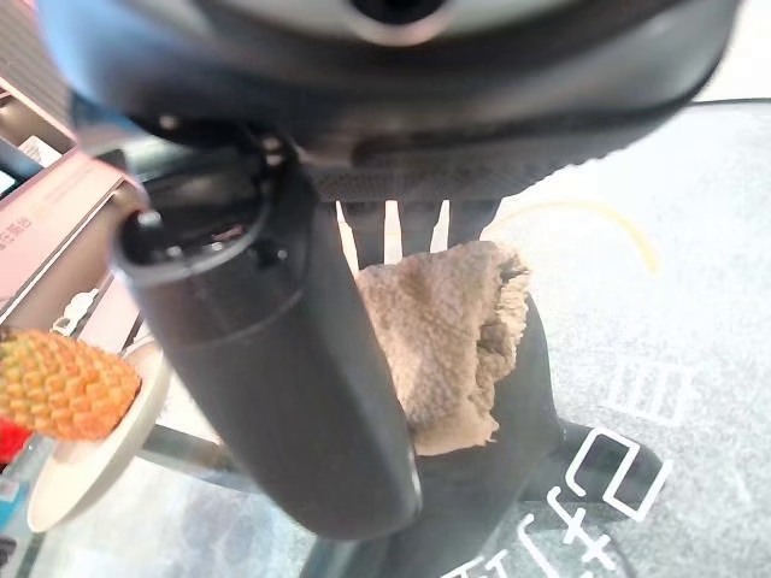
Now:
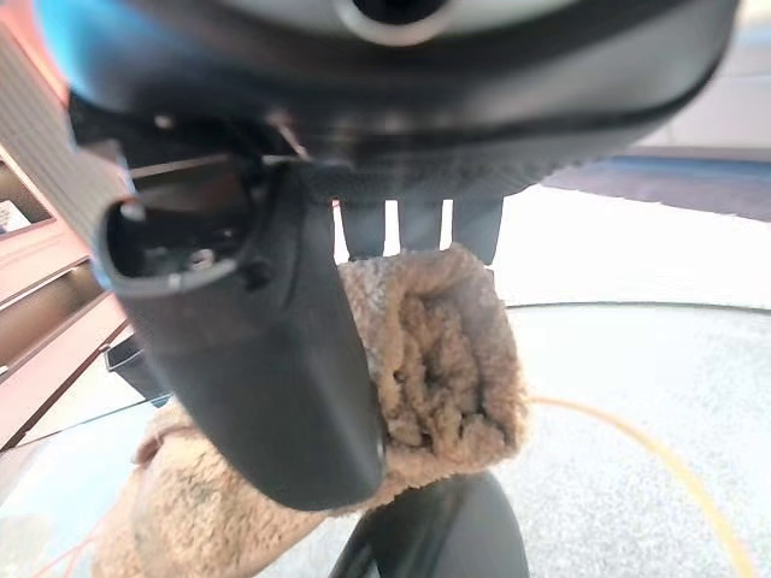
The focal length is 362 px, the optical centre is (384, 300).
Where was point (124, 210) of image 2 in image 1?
on the gripper
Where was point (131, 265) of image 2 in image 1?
on the gripper
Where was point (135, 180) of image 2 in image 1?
on the gripper
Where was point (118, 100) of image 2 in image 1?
on the gripper
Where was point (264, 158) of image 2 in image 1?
on the gripper
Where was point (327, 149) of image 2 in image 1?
on the gripper
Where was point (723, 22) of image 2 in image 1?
on the gripper
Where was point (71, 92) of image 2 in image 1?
on the gripper
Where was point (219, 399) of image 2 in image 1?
on the gripper
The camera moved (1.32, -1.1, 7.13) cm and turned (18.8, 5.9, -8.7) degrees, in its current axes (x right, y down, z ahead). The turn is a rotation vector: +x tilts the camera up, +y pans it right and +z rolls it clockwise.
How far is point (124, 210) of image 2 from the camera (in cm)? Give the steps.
Same point in image 1: it moves with the camera, so can't triangulate
Depth by eye ≈ 5.8 cm
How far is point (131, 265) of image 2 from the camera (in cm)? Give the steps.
Same point in image 1: it moves with the camera, so can't triangulate
Depth by eye ≈ 5.5 cm
